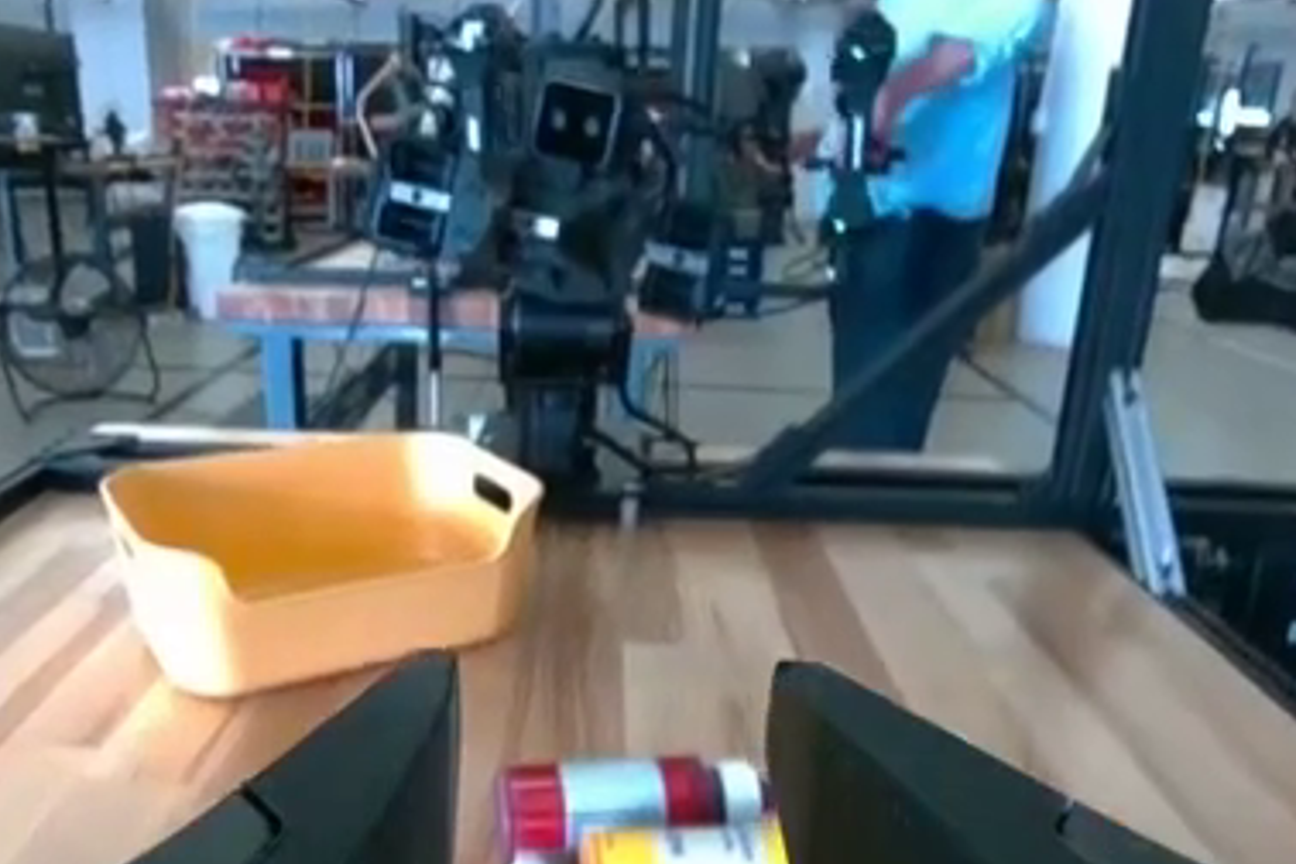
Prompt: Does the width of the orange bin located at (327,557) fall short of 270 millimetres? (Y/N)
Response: Y.

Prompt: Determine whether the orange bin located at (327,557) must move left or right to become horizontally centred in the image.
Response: right

